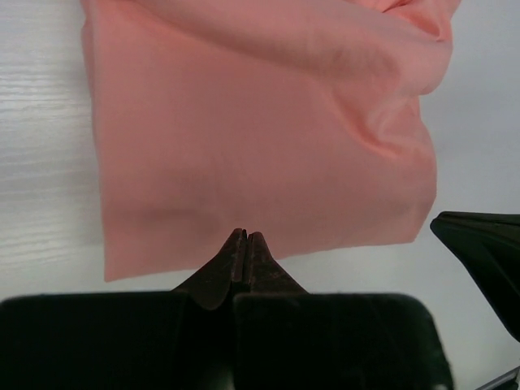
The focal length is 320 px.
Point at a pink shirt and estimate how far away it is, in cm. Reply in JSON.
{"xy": [260, 137], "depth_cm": 19.8}
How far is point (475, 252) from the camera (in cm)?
17.9
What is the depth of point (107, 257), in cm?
18.7
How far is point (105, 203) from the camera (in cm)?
17.5
